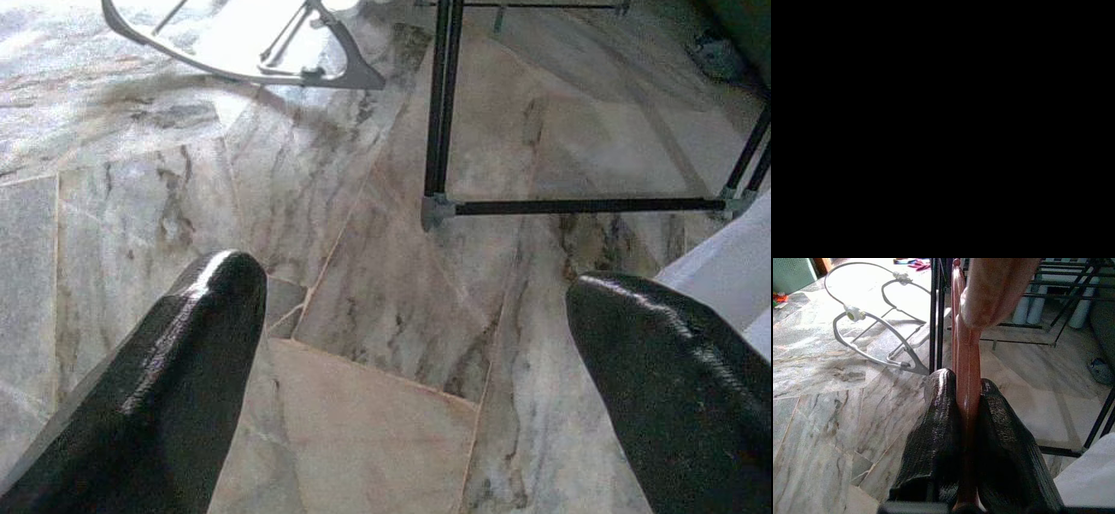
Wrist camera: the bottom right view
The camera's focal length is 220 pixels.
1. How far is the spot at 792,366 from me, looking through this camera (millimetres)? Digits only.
1162
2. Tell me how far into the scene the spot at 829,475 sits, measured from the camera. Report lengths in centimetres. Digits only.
80.6
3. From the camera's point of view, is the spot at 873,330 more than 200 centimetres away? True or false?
False.
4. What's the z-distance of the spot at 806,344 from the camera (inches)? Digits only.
50.1
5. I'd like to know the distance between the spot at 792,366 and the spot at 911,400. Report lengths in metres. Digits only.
0.700
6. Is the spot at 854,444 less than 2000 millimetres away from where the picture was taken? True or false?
True.
